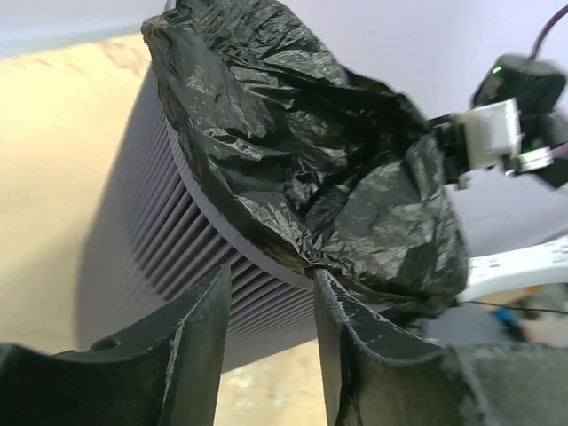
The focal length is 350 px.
Operator: How far is pixel 425,97 from me, looking through this camera (centimeters)? Leave out the unit.
Robot: 74.5
Operator: How long would a straight line from pixel 425,97 to pixel 167,30 be (centimeters)? Leave out the unit.
Robot: 69.0
Operator: Quick one: pixel 465,340 nearer the lens than pixel 70,119?
Robot: No
Operator: How far apart, point to point, are pixel 78,288 and pixel 17,137 (centimeters)? Leave out the unit.
Robot: 21.0
